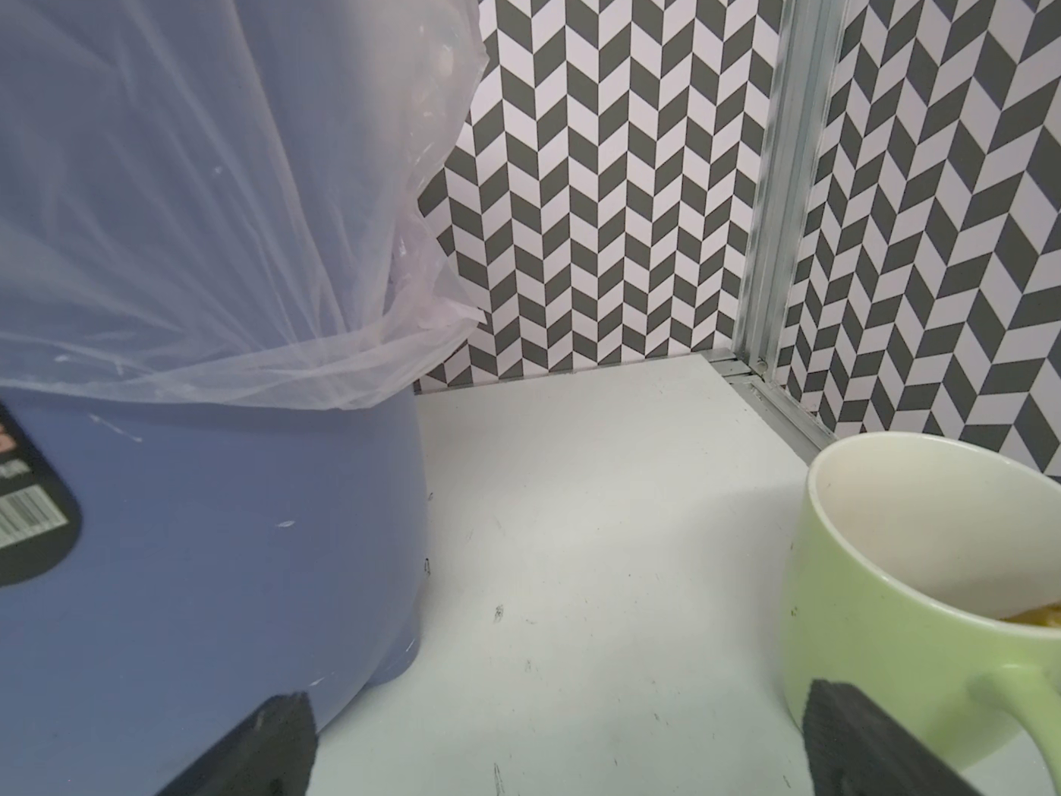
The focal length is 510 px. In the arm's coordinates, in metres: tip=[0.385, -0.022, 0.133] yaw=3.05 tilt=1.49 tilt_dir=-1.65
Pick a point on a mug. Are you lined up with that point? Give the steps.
Mug: pixel (900, 636)
Where the gripper would land, going straight down: below the image
Error right in the image ≈ 0.103 m
Error up in the image ≈ 0.042 m
Image right, in the arm's axes = (cos(yaw), sin(yaw)) = (cos(3.05), sin(3.05)) = (-0.996, 0.091)
Image up, in the arm's axes = (-sin(yaw), cos(yaw)) = (-0.091, -0.996)
Move = error right * image right + error up * image up = 0.103 * (-0.996, 0.091) + 0.042 * (-0.091, -0.996) = (-0.106, -0.032) m
New position = tip + move = (0.385, -0.022) + (-0.106, -0.032) = (0.279, -0.054) m
Distance to move = sqrt((-0.106)^2 + (-0.032)^2) = 0.111 m
Lined up (within 0.02 m)? 0.111 >= 0.02, so no
